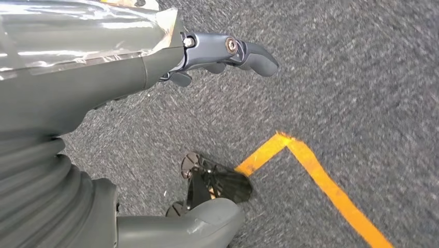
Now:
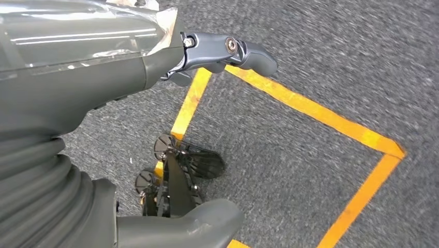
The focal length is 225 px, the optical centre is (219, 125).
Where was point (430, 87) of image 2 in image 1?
out of view
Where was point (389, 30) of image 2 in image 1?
out of view
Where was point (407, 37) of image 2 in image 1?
out of view
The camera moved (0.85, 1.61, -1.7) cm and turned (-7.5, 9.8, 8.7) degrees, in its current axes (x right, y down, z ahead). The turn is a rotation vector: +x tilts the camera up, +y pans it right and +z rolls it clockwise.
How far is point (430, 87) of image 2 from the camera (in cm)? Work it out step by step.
In image 1: out of view, so can't triangulate
Estimated depth ≈ 46.1 cm
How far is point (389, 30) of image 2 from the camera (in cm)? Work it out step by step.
In image 1: out of view, so can't triangulate
Estimated depth ≈ 43.7 cm
